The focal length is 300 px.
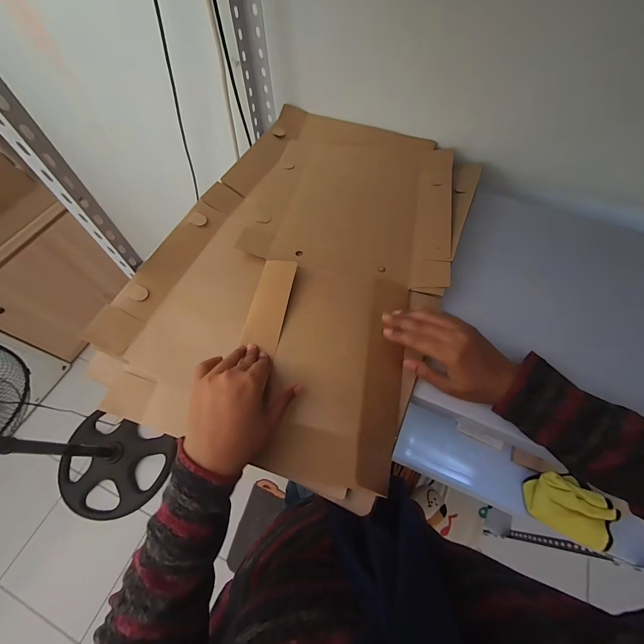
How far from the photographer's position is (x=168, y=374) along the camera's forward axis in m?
0.368

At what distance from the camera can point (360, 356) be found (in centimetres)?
33.3

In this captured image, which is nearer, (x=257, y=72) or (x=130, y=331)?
(x=130, y=331)

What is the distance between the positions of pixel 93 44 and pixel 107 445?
53.47 inches

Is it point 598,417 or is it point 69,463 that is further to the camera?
point 69,463

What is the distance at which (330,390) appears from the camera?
0.333m

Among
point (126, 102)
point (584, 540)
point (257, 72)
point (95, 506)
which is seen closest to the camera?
point (257, 72)

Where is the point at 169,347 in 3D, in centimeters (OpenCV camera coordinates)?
(-19.2, 3.2, 37.5)

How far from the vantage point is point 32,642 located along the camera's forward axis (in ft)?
3.630

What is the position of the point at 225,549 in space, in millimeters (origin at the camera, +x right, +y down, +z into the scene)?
(-364, 857, 1124)

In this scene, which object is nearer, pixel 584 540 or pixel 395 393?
pixel 395 393

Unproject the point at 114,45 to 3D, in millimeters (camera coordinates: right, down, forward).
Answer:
(-545, -727, 782)

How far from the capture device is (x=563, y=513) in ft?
1.956

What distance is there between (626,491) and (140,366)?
0.522 metres

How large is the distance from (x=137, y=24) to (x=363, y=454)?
3.738 ft

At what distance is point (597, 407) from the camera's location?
28.4cm

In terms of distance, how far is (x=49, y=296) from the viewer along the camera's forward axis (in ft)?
4.194

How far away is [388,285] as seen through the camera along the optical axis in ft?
1.318

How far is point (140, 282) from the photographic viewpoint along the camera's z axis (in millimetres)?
394

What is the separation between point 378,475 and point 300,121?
2.002 feet

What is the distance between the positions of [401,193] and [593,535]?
29.56 inches

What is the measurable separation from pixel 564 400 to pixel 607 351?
0.521 metres

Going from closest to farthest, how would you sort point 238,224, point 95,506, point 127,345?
point 127,345
point 238,224
point 95,506
